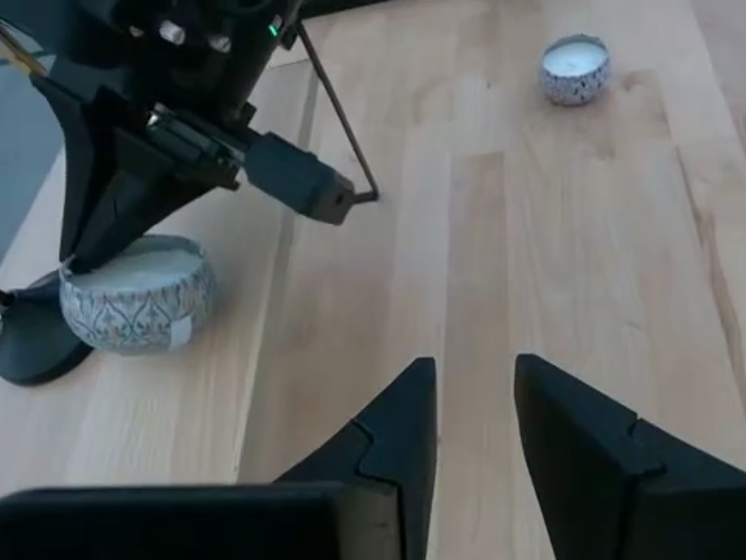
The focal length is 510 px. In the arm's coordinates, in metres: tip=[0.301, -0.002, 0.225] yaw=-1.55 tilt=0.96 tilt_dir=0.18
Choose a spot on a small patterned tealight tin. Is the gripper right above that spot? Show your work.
Small patterned tealight tin: pixel (577, 56)
Spot straight below the gripper: (526, 529)
Offset right in the picture ≈ 0.090 m
Offset up in the picture ≈ 0.372 m
Picture right, in the arm's axes = (cos(yaw), sin(yaw)) = (cos(-1.55), sin(-1.55)) = (0.021, -1.000)
Picture up, in the arm's axes = (-sin(yaw), cos(yaw)) = (1.000, 0.021)
Move = offset right × picture right + offset up × picture up = 0.090 × (0.021, -1.000) + 0.372 × (1.000, 0.021) = (0.374, -0.082) m
New position = tip + move = (0.301, -0.002) + (0.374, -0.082) = (0.675, -0.084) m
Distance to move = √(0.374² + (-0.082)²) = 0.383 m
Lined up (within 0.02 m)? 0.383 ≥ 0.02, so no
